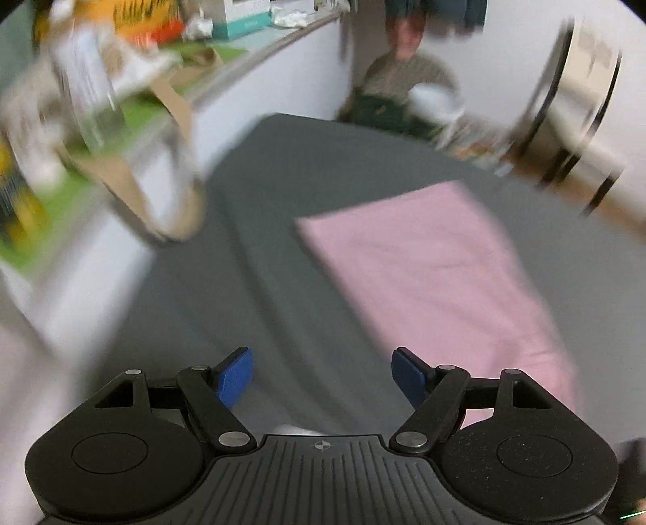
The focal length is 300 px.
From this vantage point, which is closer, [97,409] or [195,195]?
[97,409]

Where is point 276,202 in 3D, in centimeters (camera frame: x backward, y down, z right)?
(-42.5, -11.2, -6.3)

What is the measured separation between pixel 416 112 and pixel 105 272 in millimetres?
1143

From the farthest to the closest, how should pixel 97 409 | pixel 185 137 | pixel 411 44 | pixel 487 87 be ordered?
pixel 487 87 → pixel 411 44 → pixel 185 137 → pixel 97 409

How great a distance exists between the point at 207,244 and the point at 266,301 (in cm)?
11.8

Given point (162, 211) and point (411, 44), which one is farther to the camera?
point (411, 44)

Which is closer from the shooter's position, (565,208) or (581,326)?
(581,326)

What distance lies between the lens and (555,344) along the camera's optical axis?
1.070 feet

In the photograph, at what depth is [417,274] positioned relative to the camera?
1.210 feet

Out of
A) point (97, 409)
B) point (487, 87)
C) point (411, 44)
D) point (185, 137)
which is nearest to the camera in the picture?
point (97, 409)

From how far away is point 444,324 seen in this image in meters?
0.336

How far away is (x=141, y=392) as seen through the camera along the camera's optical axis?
0.241 ft

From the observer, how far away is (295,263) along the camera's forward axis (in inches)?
14.90

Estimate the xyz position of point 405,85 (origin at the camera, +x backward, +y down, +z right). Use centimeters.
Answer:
(-122.7, -95.1, 40.9)

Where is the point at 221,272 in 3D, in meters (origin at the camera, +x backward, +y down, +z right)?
(-0.369, -0.012, -0.124)

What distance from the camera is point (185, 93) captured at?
0.357 m

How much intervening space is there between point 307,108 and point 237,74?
0.423 meters

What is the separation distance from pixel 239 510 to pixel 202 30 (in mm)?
691

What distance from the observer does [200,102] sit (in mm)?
408

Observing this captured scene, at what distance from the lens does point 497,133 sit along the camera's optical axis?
1232mm

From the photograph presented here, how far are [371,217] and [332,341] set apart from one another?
0.180 m

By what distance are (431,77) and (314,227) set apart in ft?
4.357

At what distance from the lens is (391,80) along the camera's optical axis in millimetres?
1234
